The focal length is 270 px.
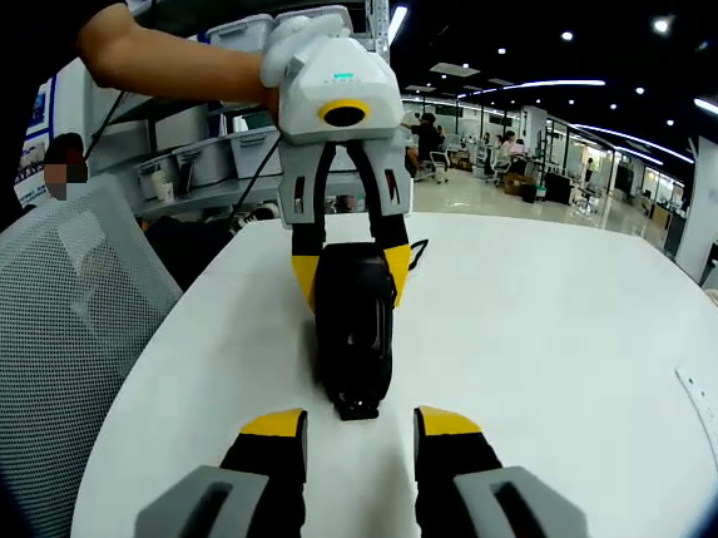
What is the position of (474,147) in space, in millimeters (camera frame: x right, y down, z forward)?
(2500, -2706, 4989)

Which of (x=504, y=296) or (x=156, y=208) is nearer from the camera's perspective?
(x=504, y=296)

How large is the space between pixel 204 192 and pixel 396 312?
1.125 meters

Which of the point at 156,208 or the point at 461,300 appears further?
the point at 156,208

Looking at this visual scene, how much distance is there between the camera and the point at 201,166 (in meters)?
1.081

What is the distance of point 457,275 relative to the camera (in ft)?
0.957

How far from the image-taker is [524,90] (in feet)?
13.862

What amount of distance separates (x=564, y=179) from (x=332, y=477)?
5.443m

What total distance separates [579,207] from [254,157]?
5363 mm

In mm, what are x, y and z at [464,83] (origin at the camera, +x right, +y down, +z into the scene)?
(2417, -4398, 4730)

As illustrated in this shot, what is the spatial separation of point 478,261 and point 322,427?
27.4 cm

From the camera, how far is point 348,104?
0.120m

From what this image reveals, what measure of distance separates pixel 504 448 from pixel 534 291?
201 mm

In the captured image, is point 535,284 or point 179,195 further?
point 179,195

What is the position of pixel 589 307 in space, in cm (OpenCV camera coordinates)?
(27.6, 4.1, 22.5)

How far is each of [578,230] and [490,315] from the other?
48.4cm

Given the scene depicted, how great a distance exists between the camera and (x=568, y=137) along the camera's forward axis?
3872 mm

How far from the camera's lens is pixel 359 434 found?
0.136 meters

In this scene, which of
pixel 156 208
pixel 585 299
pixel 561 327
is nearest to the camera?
pixel 561 327

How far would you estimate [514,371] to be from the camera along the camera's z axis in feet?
0.550

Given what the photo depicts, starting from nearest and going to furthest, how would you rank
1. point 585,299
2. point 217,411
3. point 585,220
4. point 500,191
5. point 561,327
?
point 217,411
point 561,327
point 585,299
point 585,220
point 500,191

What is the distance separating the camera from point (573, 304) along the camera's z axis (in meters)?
0.234

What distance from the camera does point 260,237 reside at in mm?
407
